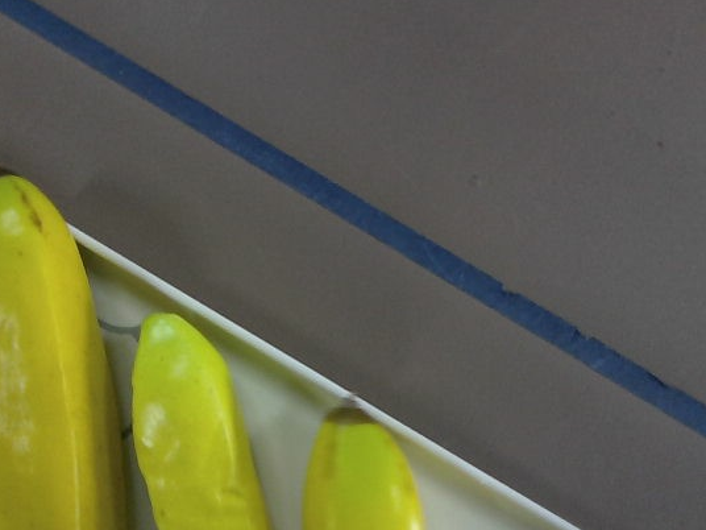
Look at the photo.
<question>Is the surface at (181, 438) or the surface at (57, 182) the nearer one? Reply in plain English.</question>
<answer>Closer: the surface at (181, 438)</answer>
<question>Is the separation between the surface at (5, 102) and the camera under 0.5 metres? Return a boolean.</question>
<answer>true</answer>
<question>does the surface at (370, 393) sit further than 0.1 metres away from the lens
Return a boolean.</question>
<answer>true</answer>
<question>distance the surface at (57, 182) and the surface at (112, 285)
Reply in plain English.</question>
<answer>I get 0.043 metres.</answer>
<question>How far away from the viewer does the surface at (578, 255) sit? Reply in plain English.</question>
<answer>0.223 metres, roughly.</answer>
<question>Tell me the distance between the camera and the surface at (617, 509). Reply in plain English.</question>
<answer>That's 0.210 metres.</answer>
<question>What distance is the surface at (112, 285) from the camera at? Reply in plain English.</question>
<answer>About 0.214 metres from the camera.</answer>
